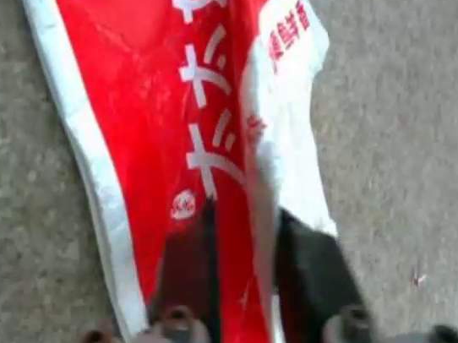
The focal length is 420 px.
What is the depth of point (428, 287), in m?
0.293
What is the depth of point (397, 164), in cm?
24.3
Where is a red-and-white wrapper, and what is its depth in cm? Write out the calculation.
Location: (182, 37)
Edges: (93, 216), (315, 150)
Size in the image = sqrt((315 - 93)**2 + (216 - 150)**2) = 232 px
Actual size ~ 7.0 cm
Distance from the camera = focal length * actual size / size in the image = 420 * 7.0 / 232 = 12.7 cm
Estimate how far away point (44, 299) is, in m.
0.111
